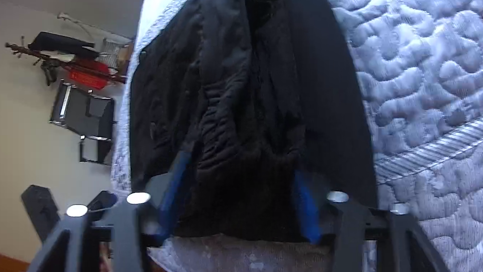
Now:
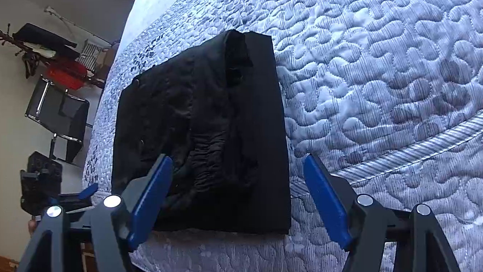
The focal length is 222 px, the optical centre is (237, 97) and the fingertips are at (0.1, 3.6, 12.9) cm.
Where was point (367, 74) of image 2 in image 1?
[454, 3]
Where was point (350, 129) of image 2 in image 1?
[449, 77]
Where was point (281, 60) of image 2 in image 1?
[335, 0]
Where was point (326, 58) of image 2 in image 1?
out of view
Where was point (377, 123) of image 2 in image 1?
[478, 66]
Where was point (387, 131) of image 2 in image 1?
out of view
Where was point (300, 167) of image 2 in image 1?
[387, 140]
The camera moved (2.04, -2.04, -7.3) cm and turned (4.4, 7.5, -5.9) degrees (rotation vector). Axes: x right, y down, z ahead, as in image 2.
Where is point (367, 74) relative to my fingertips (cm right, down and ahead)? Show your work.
Match in image 1: (454, 3)
Lens distortion: too large to triangulate
Depth by eye ≈ 18.1 cm
Right of the camera ≈ 12.1 cm
Down from the camera ≈ -2.2 cm
From the fingertips = (right, down, depth) − fingertips = (12.1, -2.2, 18.1) − (0.1, 3.6, 12.9) = (12.0, -5.8, 5.2) cm
Would closing now pinch that exact spot? no
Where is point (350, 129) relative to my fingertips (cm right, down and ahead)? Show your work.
Match in image 1: (449, 77)
Lens distortion: too large to triangulate
Depth by eye ≈ 18.4 cm
Right of the camera ≈ 10.4 cm
Down from the camera ≈ 2.9 cm
From the fingertips = (right, down, depth) − fingertips = (10.4, 2.9, 18.4) − (0.1, 3.6, 12.9) = (10.3, -0.7, 5.5) cm
Would closing now pinch that exact spot? no
